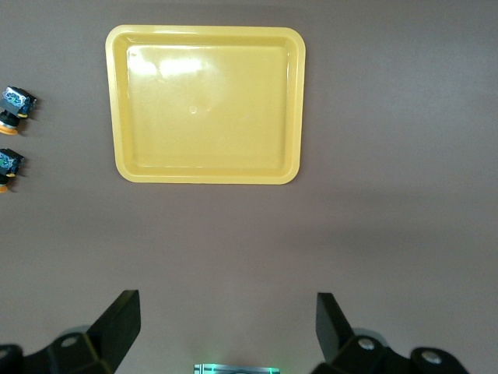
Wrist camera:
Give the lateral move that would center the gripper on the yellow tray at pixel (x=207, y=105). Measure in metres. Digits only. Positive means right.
-0.065
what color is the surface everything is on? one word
Grey
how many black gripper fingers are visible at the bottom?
There are two black gripper fingers.
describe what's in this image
An empty yellow tray sits on a plain grey surface, with two small dark objects with blue and orange parts at the left edge, and black gripper fingers and a teal-edged object at the bottom.
